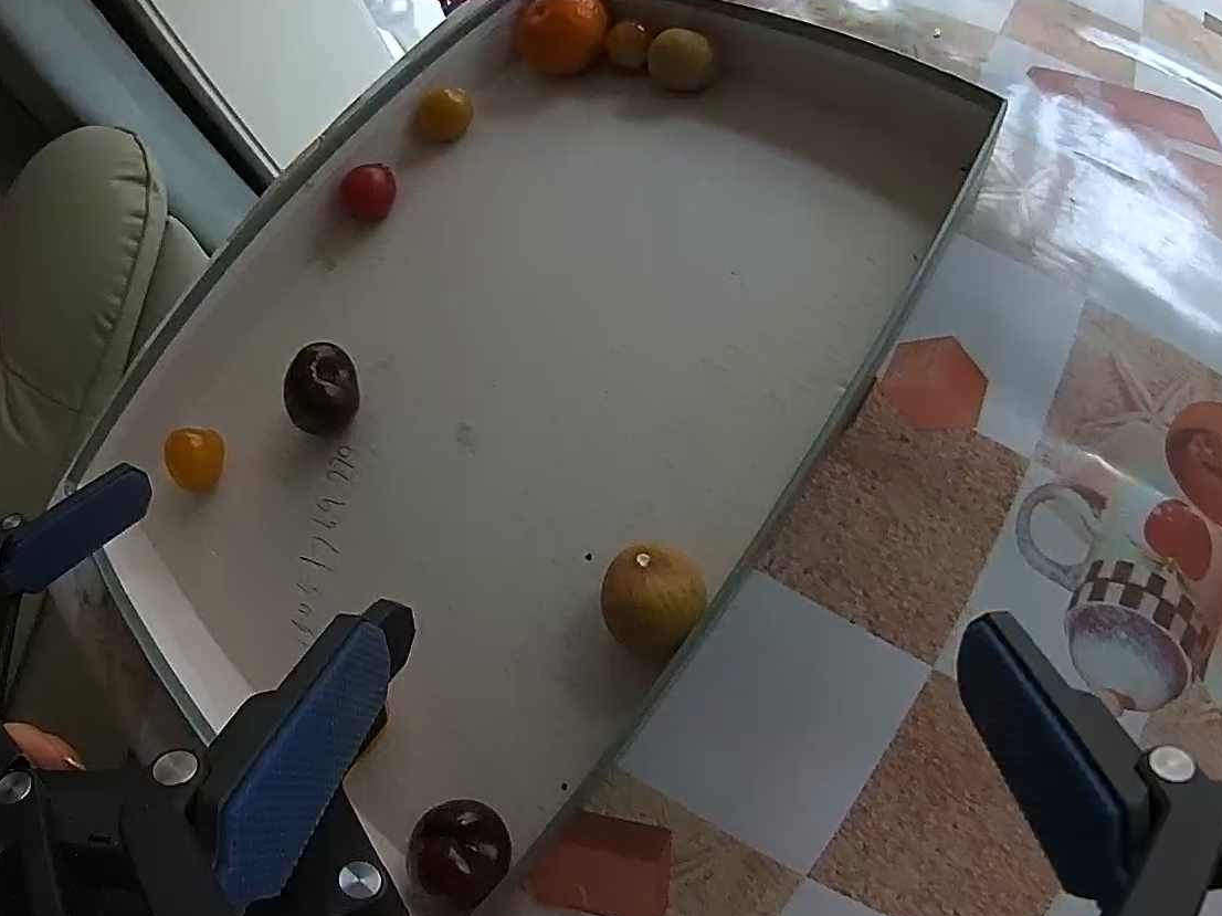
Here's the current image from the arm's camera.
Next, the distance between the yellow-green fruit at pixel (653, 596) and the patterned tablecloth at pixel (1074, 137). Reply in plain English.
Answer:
About 0.231m apart.
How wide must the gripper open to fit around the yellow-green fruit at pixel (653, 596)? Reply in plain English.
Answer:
About 0.024m.
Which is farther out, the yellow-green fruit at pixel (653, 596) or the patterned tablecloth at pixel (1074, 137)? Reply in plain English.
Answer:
My answer is the patterned tablecloth.
